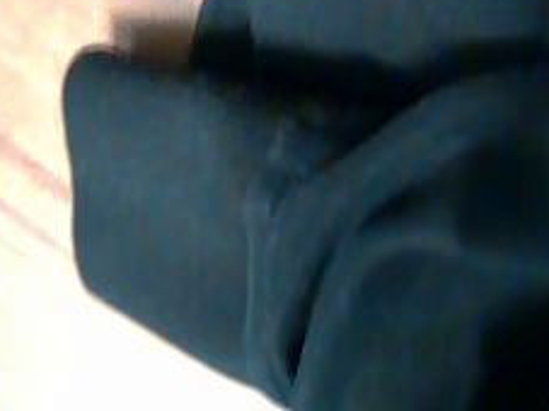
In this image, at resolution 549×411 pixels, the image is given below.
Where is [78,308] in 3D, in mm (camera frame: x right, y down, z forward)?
(-53, 28, 229)

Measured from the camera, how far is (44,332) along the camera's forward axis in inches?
9.51

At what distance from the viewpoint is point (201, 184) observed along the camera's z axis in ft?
0.504

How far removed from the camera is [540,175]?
0.117 metres

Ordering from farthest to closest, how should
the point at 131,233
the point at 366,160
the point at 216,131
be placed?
1. the point at 131,233
2. the point at 216,131
3. the point at 366,160

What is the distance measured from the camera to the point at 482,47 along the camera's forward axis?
121 mm

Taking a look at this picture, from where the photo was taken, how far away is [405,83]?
5.22 inches

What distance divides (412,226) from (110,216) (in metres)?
0.074

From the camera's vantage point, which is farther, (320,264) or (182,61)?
(182,61)

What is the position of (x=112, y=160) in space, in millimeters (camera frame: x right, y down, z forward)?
(-32, -9, 168)

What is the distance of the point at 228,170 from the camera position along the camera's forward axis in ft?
0.483

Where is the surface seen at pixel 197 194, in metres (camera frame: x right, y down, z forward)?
(-0.014, -0.002, 0.155)

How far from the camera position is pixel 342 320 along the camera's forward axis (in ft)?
0.451

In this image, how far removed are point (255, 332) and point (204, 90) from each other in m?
0.047

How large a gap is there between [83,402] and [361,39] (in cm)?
16.2

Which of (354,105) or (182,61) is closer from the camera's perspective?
(354,105)

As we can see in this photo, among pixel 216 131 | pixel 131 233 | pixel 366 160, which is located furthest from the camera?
pixel 131 233

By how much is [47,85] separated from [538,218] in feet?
0.412

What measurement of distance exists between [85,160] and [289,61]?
2.06 inches

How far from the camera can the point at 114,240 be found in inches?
6.91

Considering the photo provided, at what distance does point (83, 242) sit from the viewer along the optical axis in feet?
0.599
